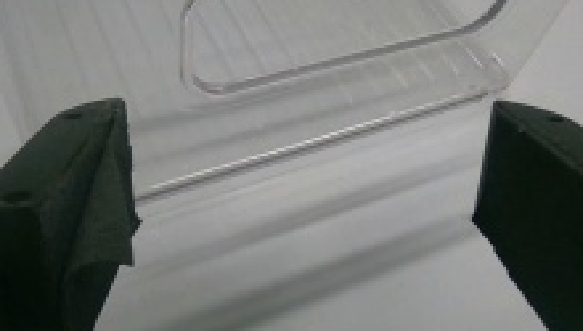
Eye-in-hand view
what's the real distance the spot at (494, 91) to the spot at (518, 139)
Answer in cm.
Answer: approx 11 cm
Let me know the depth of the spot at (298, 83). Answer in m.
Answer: It's roughly 0.18 m from the lens.
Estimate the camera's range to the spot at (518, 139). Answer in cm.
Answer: Somewhere near 9 cm.
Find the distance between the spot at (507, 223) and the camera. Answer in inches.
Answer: The camera is 4 in from the spot at (507, 223).
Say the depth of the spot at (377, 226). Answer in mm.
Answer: 157 mm from the camera.
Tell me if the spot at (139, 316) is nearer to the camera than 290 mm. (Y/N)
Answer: Y
